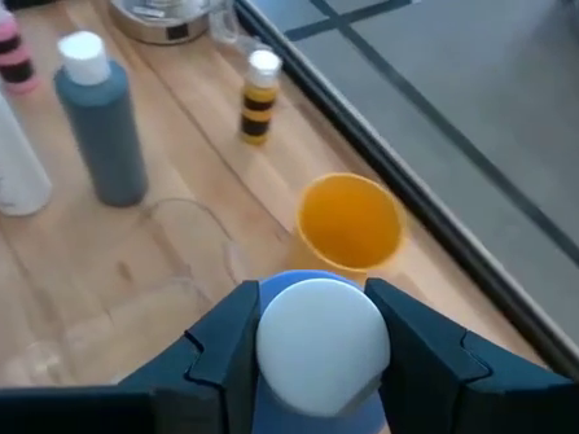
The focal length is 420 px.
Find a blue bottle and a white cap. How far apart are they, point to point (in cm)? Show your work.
Blue bottle: at (92, 79), depth ≈ 27.9 cm
White cap: at (80, 45), depth ≈ 26.9 cm
Offset across the image ≈ 1.9 cm
Depth offset = 27.9 - 26.9 = 1.0 cm
Straight-line distance = sqrt(offset across the image^2 + depth offset^2) = sqrt(1.9^2 + 1.0^2) = 2.1 cm
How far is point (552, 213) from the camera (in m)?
1.641
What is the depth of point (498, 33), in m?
2.163
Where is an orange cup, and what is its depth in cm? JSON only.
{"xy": [351, 218], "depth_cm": 34.9}
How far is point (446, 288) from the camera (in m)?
0.413
